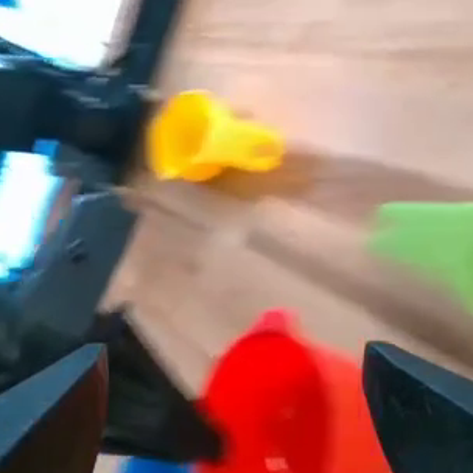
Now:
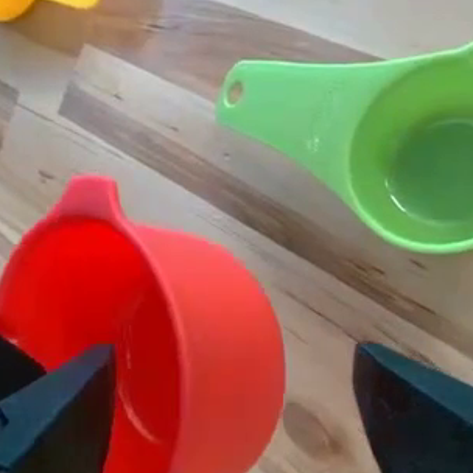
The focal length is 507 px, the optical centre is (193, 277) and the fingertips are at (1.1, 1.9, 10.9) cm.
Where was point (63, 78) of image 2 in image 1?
[248, 221]
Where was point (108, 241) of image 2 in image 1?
[285, 349]
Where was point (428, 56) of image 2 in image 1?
out of view
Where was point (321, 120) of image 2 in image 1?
[453, 246]
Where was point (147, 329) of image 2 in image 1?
[305, 412]
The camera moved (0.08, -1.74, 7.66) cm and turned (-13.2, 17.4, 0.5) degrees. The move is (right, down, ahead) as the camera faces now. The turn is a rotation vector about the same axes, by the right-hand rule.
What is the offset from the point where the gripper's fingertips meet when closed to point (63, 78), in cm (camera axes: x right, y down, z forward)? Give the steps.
Match in image 1: (248, 221)
Lens distortion: small, but the parallax is too slight for a reliable depth
Estimated depth: about 30.5 cm
Right of the camera = (x - centre x) * depth / focal length = (63 - 193) * 30.5 / 507 = -7.8 cm
Down from the camera = (y - centre y) * depth / focal length = (78 - 277) * 30.5 / 507 = -12.0 cm
From the fingertips = (right, down, depth) - fingertips = (-7.8, -12.0, 30.5) - (1.1, 1.9, 10.9) = (-8.9, -13.9, 19.6) cm
Would closing now pinch that exact spot? no
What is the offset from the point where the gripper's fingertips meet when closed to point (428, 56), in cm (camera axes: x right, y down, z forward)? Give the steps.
Match in image 1: out of view, so can't triangulate
Estimated depth: about 16.7 cm
Right of the camera = (x - centre x) * depth / focal length = (428 - 193) * 16.7 / 507 = 7.7 cm
Down from the camera = (y - centre y) * depth / focal length = (56 - 277) * 16.7 / 507 = -7.3 cm
From the fingertips = (right, down, depth) - fingertips = (7.7, -7.3, 16.7) - (1.1, 1.9, 10.9) = (6.6, -9.2, 5.8) cm
Would closing now pinch that exact spot? no
